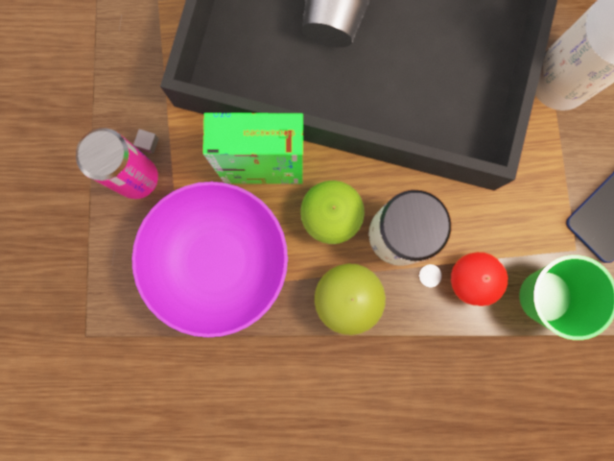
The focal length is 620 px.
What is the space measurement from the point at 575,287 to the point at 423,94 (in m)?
0.29

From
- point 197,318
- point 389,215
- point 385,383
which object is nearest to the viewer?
point 389,215

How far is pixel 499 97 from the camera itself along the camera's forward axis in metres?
0.76

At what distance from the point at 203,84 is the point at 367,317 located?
34.2 centimetres

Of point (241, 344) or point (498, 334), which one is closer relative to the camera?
point (498, 334)

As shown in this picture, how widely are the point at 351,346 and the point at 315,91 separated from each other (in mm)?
986

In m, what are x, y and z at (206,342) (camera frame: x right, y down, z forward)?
(-0.260, 0.290, 1.615)

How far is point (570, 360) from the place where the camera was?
1617mm

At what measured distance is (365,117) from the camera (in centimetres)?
75.4

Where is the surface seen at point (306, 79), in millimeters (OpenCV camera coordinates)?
(-1, -184, 758)

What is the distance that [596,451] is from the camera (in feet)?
5.23

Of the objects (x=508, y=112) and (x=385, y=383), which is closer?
(x=508, y=112)

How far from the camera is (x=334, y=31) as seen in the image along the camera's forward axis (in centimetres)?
70.2

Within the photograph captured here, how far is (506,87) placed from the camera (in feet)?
2.49

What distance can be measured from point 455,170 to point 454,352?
101.6 centimetres

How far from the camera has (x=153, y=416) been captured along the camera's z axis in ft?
5.24

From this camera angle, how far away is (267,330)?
73.3 centimetres
